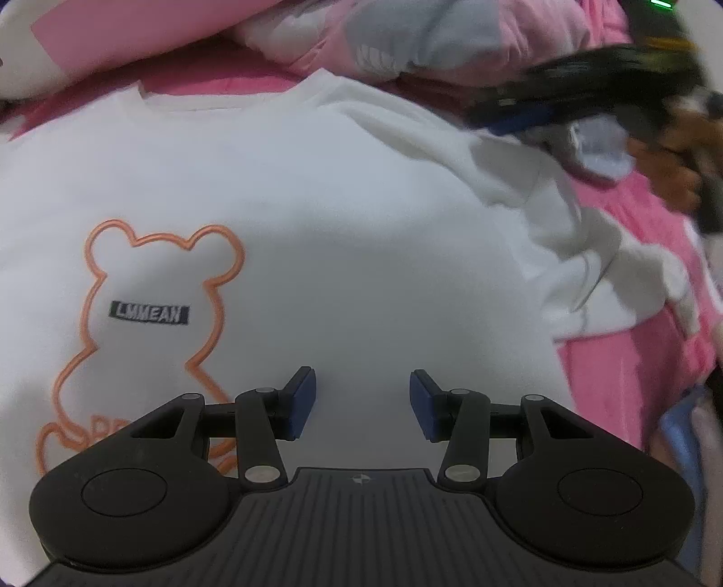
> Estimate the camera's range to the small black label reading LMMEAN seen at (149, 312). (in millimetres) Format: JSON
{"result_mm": 157}
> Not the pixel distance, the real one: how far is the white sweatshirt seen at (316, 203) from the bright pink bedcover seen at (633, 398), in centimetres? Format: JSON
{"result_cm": 29.5}
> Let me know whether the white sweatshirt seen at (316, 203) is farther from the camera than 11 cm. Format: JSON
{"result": true}
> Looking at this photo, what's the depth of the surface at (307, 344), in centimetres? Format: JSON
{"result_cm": 16.9}
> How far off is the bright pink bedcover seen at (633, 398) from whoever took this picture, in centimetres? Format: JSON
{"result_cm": 20.8}
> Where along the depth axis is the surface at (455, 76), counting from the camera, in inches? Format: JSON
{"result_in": 9.0}
